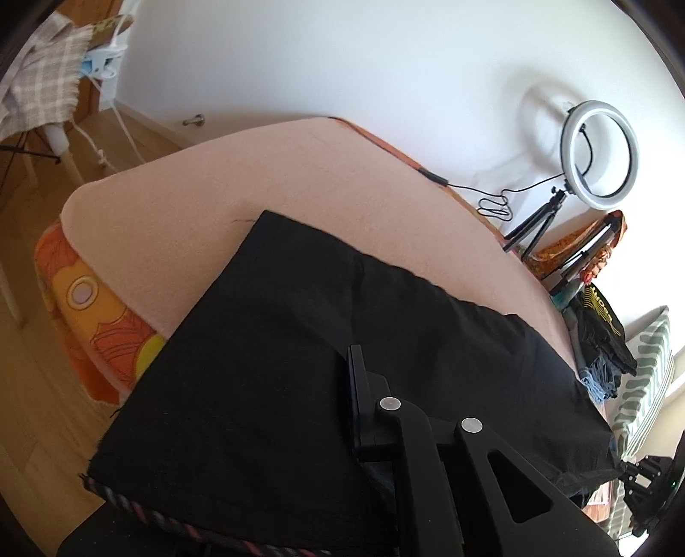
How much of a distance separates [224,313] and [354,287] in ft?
0.31

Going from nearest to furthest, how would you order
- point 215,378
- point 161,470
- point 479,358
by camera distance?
point 161,470 → point 215,378 → point 479,358

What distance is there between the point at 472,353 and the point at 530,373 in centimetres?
10.2

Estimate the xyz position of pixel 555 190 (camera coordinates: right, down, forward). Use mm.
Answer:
(493, -206, 423)

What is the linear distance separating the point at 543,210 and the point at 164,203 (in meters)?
0.67

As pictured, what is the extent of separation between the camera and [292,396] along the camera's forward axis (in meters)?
0.11

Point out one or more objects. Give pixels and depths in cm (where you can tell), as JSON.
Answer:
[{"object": "plaid cloth", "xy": [39, 86]}, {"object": "pants", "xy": [278, 364], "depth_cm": 12.1}]

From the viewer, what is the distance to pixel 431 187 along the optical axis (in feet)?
1.55

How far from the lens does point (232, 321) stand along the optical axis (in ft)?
0.42

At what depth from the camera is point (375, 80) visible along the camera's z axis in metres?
0.50

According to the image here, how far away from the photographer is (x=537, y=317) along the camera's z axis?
14.77 inches

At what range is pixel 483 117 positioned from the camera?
0.46 metres

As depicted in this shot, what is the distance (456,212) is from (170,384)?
1.631 ft

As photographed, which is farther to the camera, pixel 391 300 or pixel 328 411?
pixel 391 300

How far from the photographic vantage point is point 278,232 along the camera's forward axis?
0.19 metres

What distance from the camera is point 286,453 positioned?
0.299 feet

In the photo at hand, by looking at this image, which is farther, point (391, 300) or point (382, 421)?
point (391, 300)

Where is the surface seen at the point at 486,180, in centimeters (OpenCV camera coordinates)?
(36.7, -24.9, 54.8)
